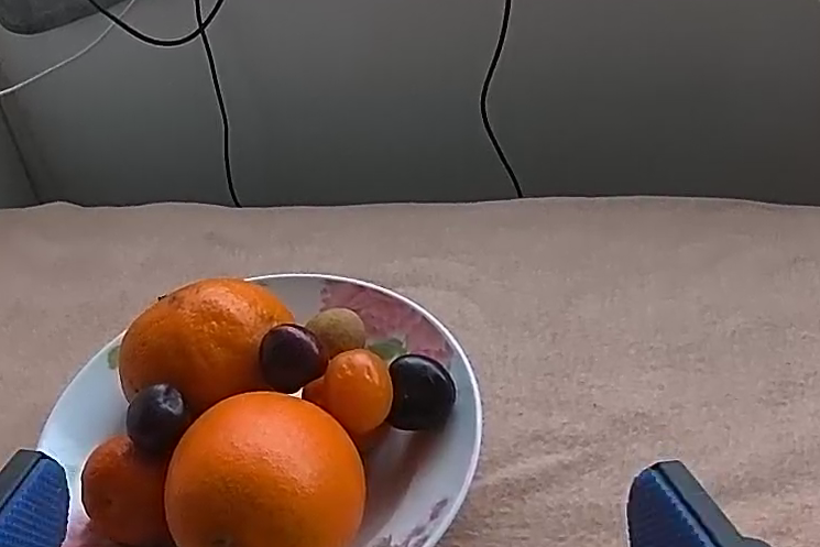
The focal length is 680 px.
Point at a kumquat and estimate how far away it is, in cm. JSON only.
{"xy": [352, 389], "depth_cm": 22.8}
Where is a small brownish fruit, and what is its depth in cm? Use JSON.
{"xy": [343, 328], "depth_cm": 27.6}
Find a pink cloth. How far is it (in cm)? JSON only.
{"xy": [724, 367], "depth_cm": 26.6}
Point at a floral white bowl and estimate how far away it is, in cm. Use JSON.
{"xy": [438, 510], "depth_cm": 21.1}
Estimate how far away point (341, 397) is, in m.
0.228
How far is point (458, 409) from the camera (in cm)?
24.3
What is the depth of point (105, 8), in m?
0.533
